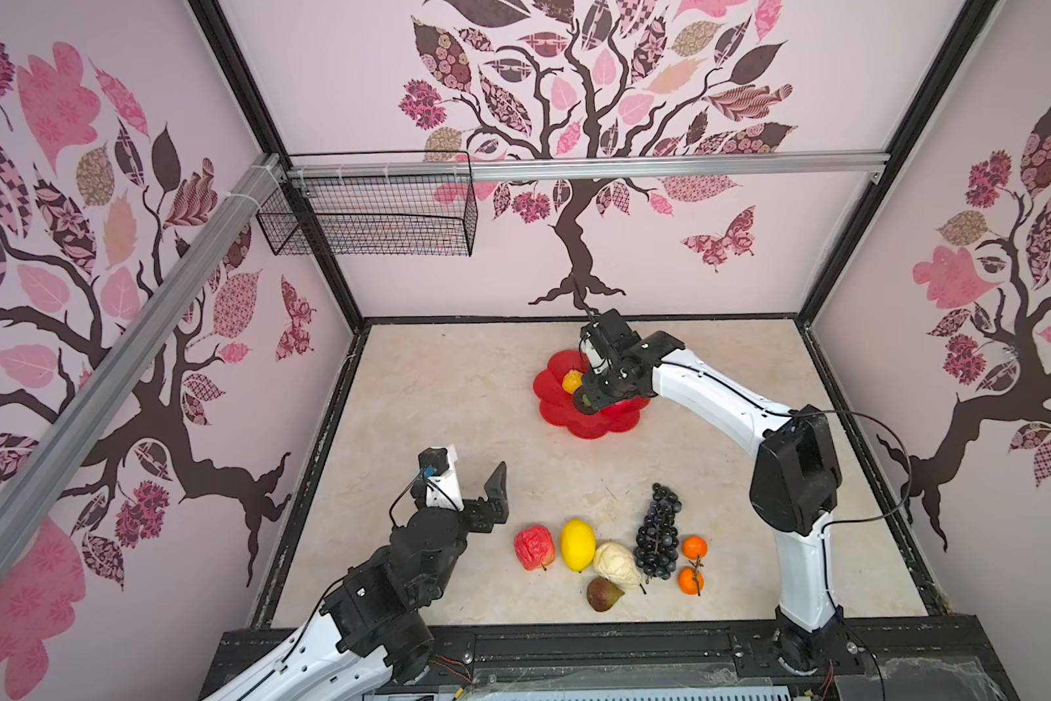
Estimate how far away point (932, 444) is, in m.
0.860
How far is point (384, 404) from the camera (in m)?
1.070
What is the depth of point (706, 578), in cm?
83.0
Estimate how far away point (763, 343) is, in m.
1.195
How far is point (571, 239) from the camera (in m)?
1.115
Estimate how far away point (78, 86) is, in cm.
55.8
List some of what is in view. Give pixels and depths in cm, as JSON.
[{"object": "brown green fig", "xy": [602, 593], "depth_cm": 77.3}, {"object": "black wire mesh basket", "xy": [363, 201], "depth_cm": 95.2}, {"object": "red pomegranate fruit", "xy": [535, 546], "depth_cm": 80.7}, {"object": "black grape bunch", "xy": [656, 542], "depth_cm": 84.1}]
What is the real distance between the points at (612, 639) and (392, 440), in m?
0.588
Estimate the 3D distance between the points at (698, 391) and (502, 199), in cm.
65.3
